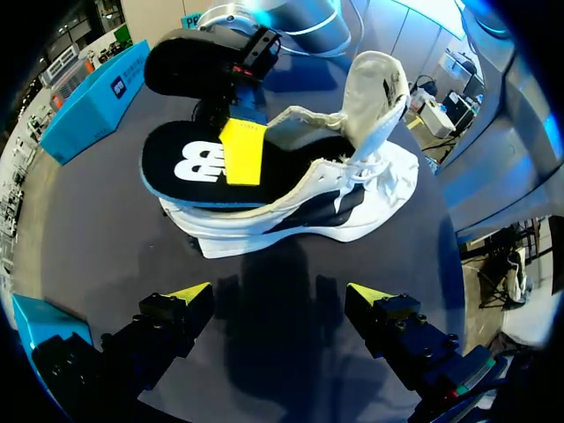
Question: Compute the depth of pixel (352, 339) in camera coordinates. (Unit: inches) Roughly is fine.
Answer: 7

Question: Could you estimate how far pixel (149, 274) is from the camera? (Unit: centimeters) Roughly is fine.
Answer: 18

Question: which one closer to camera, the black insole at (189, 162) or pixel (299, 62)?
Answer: black insole at (189, 162)

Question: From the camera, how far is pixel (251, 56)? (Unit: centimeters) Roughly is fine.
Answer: 10

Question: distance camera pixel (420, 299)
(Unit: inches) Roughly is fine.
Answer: 7

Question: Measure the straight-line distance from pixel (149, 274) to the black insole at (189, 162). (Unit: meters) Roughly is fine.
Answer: 0.17

